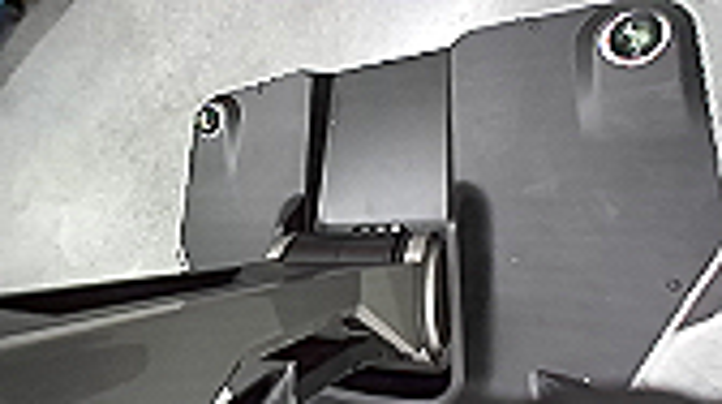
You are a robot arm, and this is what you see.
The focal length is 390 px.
the depth at the spot at pixel (225, 376)? 18 centimetres
Could you estimate how much farther the spot at pixel (307, 45) is from the camera than the spot at pixel (307, 281)? 51 centimetres
So how far is the spot at pixel (307, 45) from the spot at pixel (225, 376)? 67 centimetres
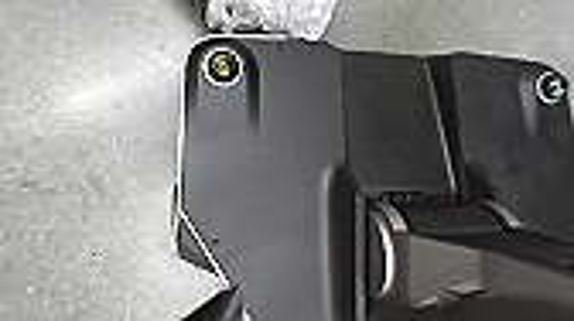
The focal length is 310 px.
the depth at the spot at pixel (449, 104)? 51 centimetres
So how far is the spot at pixel (59, 52) from the spot at pixel (213, 179)? 53 centimetres
